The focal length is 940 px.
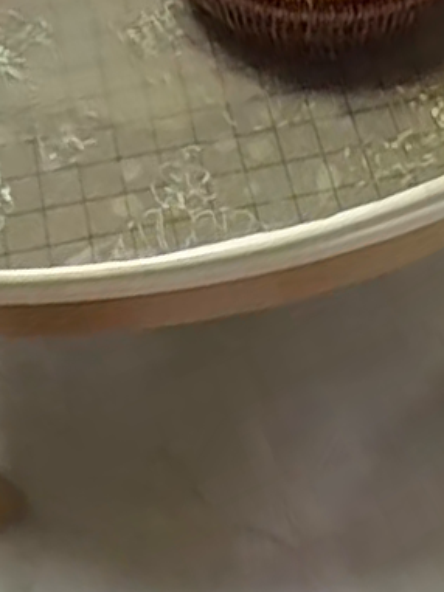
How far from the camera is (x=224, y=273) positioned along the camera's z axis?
0.57 meters

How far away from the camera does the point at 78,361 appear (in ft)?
4.46

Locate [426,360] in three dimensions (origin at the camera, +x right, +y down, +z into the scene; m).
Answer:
(0.294, 0.093, 1.335)

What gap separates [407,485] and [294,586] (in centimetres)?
21.0

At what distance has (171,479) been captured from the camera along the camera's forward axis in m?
1.33

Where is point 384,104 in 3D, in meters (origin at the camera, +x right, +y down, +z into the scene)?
(0.104, -0.122, 0.599)

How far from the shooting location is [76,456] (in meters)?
1.34

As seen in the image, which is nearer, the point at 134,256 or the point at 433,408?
the point at 134,256

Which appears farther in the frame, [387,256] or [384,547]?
[384,547]

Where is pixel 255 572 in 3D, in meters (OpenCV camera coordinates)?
(0.046, 0.380, 1.270)

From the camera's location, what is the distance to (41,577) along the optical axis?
4.095 feet

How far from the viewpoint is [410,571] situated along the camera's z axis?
4.081ft

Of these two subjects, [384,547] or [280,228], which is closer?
[280,228]

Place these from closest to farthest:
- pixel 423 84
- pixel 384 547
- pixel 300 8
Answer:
pixel 300 8
pixel 423 84
pixel 384 547

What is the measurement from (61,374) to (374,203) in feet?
2.88

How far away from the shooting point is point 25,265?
551mm

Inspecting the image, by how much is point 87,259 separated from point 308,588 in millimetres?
841

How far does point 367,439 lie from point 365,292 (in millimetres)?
211

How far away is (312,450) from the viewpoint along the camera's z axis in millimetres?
1322

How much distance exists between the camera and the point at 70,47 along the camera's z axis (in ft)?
2.10

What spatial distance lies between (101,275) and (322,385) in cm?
83.7

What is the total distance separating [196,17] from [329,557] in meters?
0.85

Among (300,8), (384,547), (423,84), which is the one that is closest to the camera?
(300,8)
